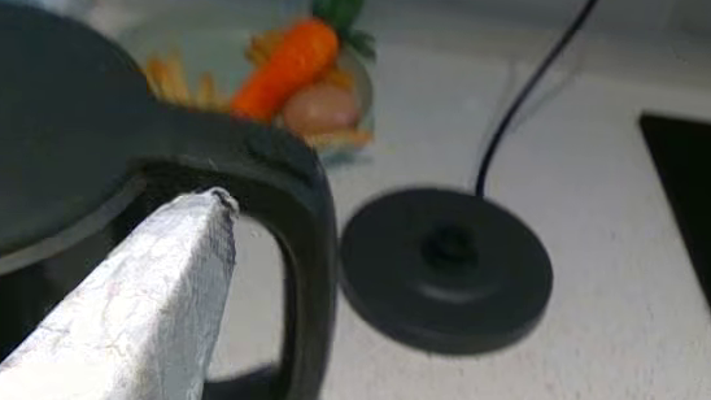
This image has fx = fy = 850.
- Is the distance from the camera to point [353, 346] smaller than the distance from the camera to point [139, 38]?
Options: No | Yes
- Yes
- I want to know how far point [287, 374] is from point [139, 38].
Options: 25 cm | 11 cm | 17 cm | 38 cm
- 38 cm
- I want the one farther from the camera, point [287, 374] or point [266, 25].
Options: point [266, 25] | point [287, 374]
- point [266, 25]
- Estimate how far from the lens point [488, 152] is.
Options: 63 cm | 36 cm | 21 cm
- 63 cm
